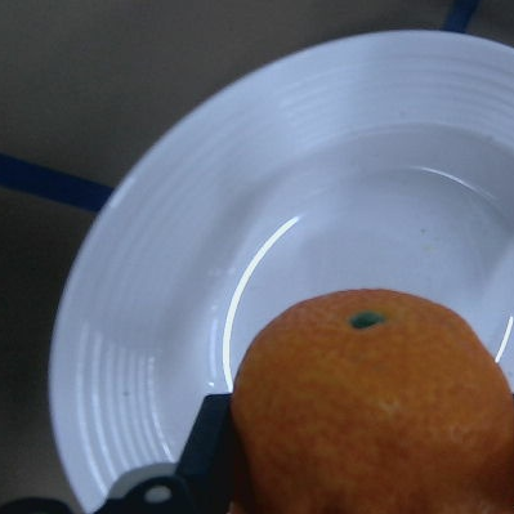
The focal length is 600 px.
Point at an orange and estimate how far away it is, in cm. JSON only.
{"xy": [372, 405], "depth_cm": 11.8}
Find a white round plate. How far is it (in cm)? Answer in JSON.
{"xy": [436, 166], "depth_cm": 19.5}
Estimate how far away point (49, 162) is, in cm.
17.4
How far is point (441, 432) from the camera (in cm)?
11.6
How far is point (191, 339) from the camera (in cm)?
19.1
